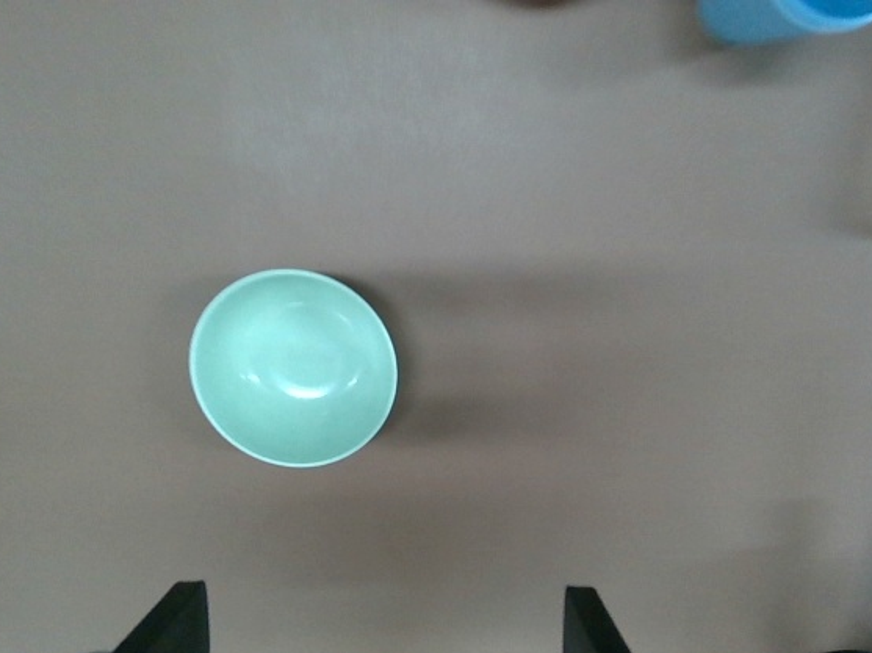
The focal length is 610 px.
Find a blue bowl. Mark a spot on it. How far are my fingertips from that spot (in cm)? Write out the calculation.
Where the fingertips would meet: at (391, 598), depth ≈ 16.4 cm
Blue bowl: at (293, 356), depth ≈ 43.7 cm
Forward = object depth − fingertip depth = 43.7 − 16.4 = 27.3 cm
Right of the fingertips ≈ -8.9 cm
Down from the fingertips ≈ -7.6 cm
Distance = √(forward² + right² + down²) = √(27.3² + (-8.9)² + (-7.6)²) = 29.7 cm
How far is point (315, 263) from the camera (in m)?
0.428
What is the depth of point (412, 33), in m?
0.382
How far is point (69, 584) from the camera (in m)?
0.503
